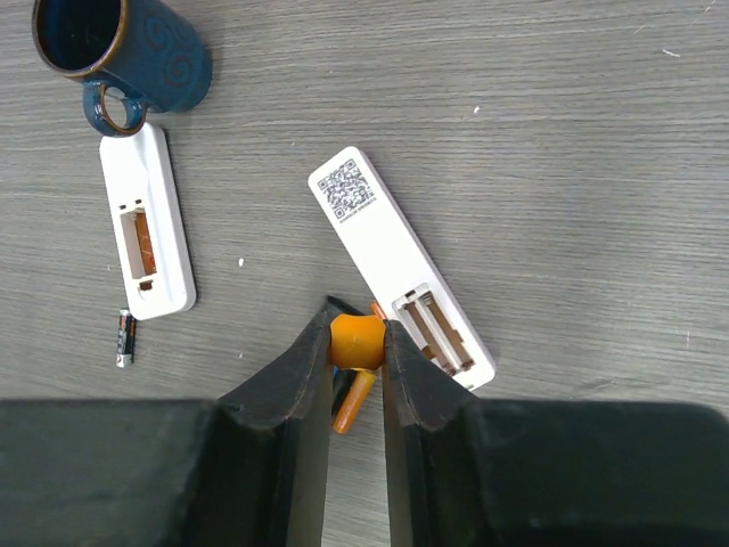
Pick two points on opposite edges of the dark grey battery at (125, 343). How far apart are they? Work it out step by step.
Actual size ≈ 4.2 cm
Endpoints: (124, 367), (128, 311)
Size in the image = sqrt((128 - 124)^2 + (367 - 311)^2) = 56 px
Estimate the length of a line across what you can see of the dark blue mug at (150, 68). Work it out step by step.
Actual size ≈ 9.0 cm
Endpoints: (51, 68), (212, 68)
Size in the image = 212 - 51 = 161 px
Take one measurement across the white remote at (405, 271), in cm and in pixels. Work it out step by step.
Actual size ≈ 3.7 cm
Endpoints: (373, 292), (430, 256)
Size in the image = sqrt((430 - 373)^2 + (292 - 256)^2) = 67 px
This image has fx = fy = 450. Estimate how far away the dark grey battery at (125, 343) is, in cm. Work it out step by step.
Distance from the camera = focal length * actual size / size in the image = 450 * 4.2 / 56 = 33.8 cm
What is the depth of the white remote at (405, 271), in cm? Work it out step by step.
Distance from the camera = focal length * actual size / size in the image = 450 * 3.7 / 67 = 24.9 cm
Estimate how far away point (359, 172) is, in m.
0.247
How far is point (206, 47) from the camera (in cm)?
29.9
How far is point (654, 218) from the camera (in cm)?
22.3
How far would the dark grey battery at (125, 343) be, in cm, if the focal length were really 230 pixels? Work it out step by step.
Distance from the camera = focal length * actual size / size in the image = 230 * 4.2 / 56 = 17.2 cm
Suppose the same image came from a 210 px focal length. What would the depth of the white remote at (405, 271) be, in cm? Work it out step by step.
Distance from the camera = focal length * actual size / size in the image = 210 * 3.7 / 67 = 11.6 cm
